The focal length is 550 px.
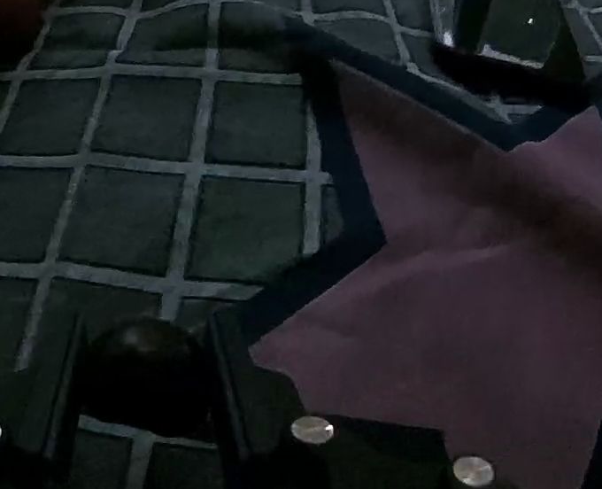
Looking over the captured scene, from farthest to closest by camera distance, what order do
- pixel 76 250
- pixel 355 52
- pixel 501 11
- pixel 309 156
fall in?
1. pixel 501 11
2. pixel 355 52
3. pixel 309 156
4. pixel 76 250

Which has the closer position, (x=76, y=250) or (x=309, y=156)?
(x=76, y=250)

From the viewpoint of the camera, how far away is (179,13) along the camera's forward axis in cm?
21.5

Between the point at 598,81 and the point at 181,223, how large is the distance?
0.202 m

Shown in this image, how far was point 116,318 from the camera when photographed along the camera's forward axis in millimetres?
148

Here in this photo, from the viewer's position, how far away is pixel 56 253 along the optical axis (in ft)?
0.508

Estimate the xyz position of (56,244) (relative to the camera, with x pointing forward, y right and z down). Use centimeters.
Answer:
(15.7, -7.5, 0.1)

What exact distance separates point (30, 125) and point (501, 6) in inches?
8.53

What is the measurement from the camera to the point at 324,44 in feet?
0.675

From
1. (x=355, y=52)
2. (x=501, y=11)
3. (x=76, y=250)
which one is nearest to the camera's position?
(x=76, y=250)

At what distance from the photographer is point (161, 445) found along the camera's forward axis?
132mm

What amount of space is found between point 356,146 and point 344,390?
84mm

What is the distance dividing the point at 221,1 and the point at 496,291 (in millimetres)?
162

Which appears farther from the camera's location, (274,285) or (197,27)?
(197,27)

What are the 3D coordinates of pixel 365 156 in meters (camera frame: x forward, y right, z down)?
(0.185, 0.023, -0.029)

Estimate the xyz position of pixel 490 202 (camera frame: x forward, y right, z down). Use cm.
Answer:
(17.8, 6.5, -1.3)

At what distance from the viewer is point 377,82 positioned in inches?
7.72

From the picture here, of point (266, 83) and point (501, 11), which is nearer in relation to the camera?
point (266, 83)

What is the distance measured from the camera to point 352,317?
0.511ft

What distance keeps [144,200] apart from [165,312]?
0.039 metres

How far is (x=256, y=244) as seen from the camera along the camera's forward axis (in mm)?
164

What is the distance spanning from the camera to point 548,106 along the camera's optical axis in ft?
0.675
